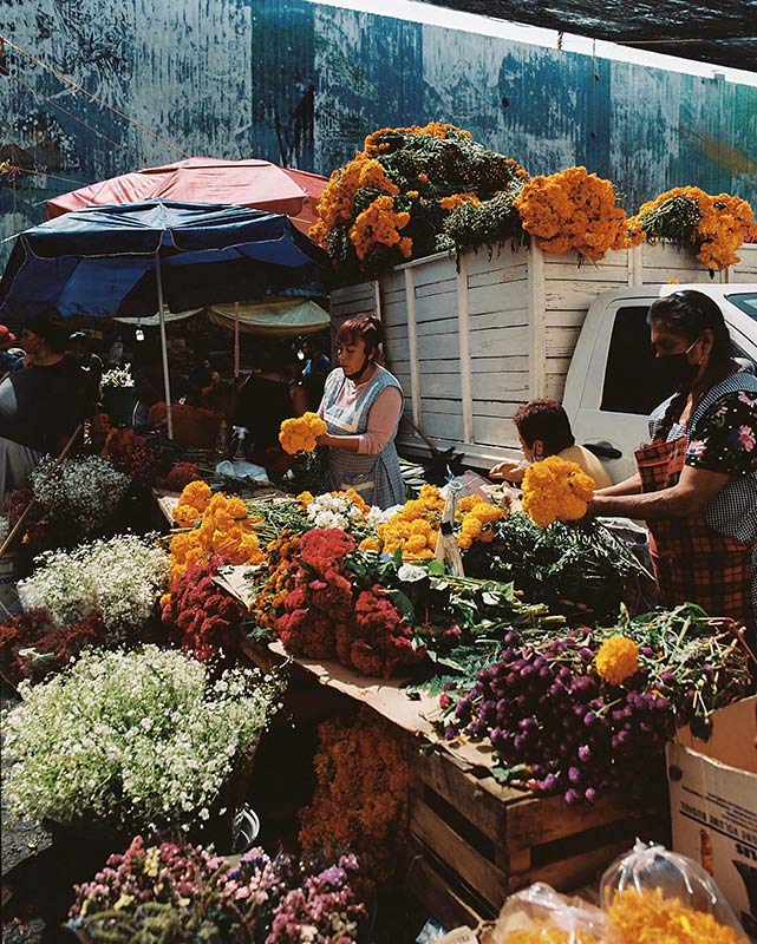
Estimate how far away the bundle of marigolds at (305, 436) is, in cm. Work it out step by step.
Edges: (279, 433), (326, 433)
True size ≈ 25.0 cm
Size in the image = 326 − 279 = 47 px
Focal length ≈ 800 px
Distance = focal length × true size ÷ size in the image = 800 × 25.0 ÷ 47 = 425.5 cm
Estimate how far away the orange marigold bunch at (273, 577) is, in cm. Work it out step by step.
Edges: (290, 532), (256, 625)
True size ≈ 36.8 cm
Size in the image = √((290 − 256)² + (625 − 532)²) = 99 px
Distance = focal length × true size ÷ size in the image = 800 × 36.8 ÷ 99 = 297.4 cm
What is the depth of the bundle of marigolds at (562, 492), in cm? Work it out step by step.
Edges: (521, 490), (594, 490)
True size ≈ 24.6 cm
Size in the image = 594 − 521 = 73 px
Distance = focal length × true size ÷ size in the image = 800 × 24.6 ÷ 73 = 269.6 cm
